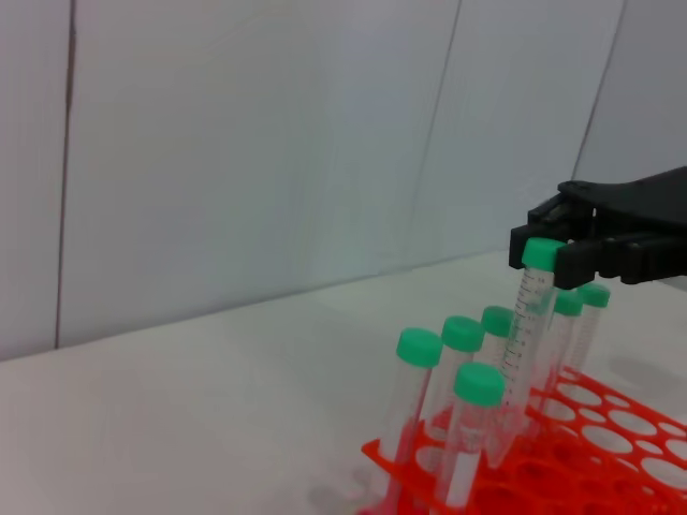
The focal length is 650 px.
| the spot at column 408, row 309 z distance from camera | 654 mm. |
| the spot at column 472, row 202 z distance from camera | 814 mm. |
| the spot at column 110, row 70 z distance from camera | 434 mm. |
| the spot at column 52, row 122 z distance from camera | 418 mm. |
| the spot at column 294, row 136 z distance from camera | 568 mm. |
